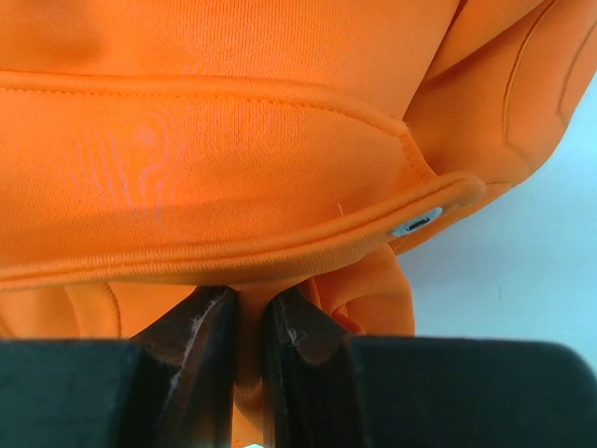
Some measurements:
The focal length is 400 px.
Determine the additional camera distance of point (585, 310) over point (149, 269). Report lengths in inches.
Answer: Around 4.8 in deeper.
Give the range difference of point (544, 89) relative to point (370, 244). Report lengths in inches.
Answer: Approximately 2.3 in.
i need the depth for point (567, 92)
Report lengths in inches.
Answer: Close to 6.7 in.
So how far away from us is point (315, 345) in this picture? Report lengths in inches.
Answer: Roughly 2.9 in from the viewpoint.
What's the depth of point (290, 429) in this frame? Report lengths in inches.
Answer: About 2.6 in from the camera.
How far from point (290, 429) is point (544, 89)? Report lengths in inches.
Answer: approx 6.7 in
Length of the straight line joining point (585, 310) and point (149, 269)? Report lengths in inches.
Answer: It's about 8.8 in.
